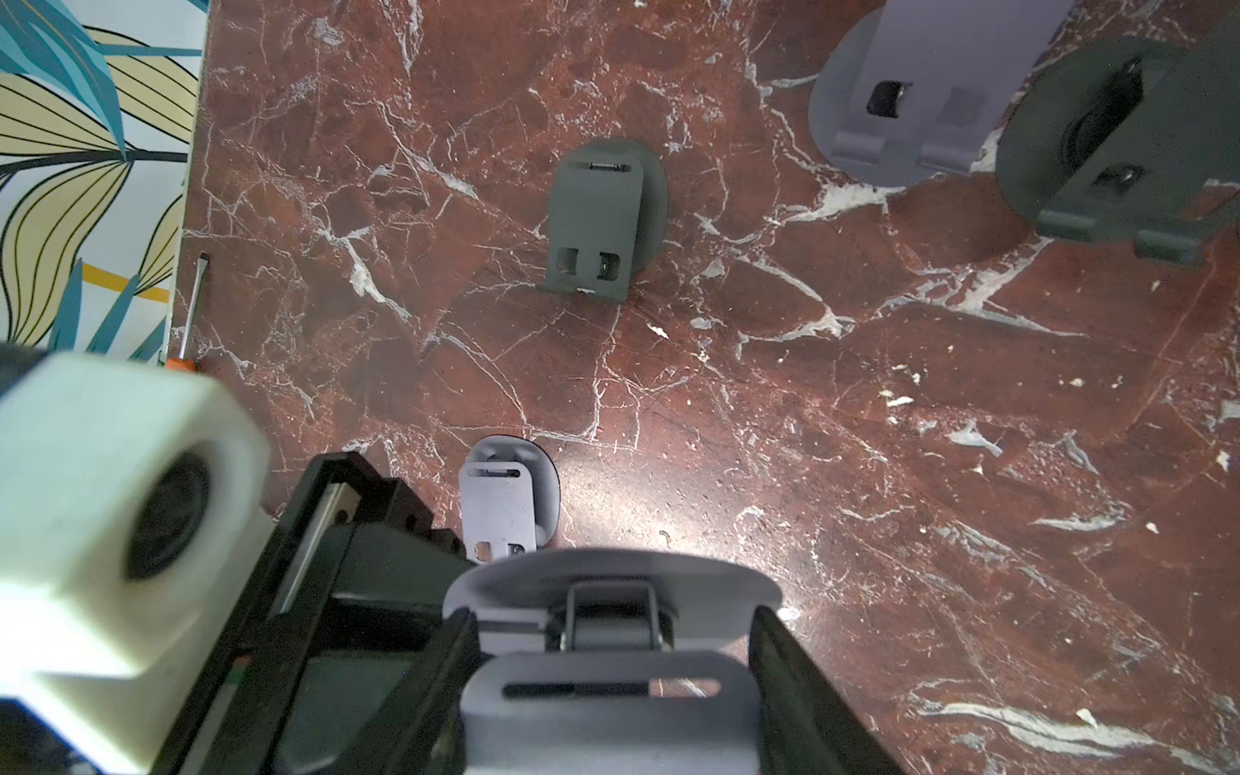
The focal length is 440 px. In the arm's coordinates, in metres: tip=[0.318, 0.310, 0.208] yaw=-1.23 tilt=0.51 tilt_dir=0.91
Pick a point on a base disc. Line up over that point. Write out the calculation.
Base disc: at (610, 577)
Spot straight below the gripper: (611, 630)
Offset right in the image ≈ 0.000 m
Offset up in the image ≈ 0.012 m
Image right, in the arm's axes = (cos(yaw), sin(yaw)) = (cos(-1.23), sin(-1.23)) = (0.334, -0.942)
Image up, in the arm's axes = (-sin(yaw), cos(yaw)) = (0.942, 0.334)
Move = offset right × image right + offset up × image up = 0.000 × (0.334, -0.942) + 0.012 × (0.942, 0.334) = (0.011, 0.004) m
New position = tip + move = (0.318, 0.310) + (0.011, 0.004) = (0.329, 0.314) m
Length of the move = √(0.011² + 0.004²) = 0.012 m
Lined up already (within 0.02 m)? 0.012 < 0.02, so yes
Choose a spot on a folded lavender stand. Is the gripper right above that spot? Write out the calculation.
Folded lavender stand: at (507, 509)
Spot straight below the gripper: (611, 630)
Offset right in the image ≈ -0.132 m
Offset up in the image ≈ -0.043 m (measured in the arm's xy plane; from this camera angle, the point appears above the landing spot)
Image right, in the arm's axes = (cos(yaw), sin(yaw)) = (cos(-1.23), sin(-1.23)) = (0.334, -0.942)
Image up, in the arm's axes = (-sin(yaw), cos(yaw)) = (0.942, 0.334)
Move = offset right × image right + offset up × image up = -0.132 × (0.334, -0.942) + (-0.043) × (0.942, 0.334) = (-0.085, 0.110) m
New position = tip + move = (0.318, 0.310) + (-0.085, 0.110) = (0.233, 0.420) m
Length of the move = √((-0.085)² + 0.110²) = 0.139 m
Lined up (within 0.02 m)? 0.139 ≥ 0.02, so no
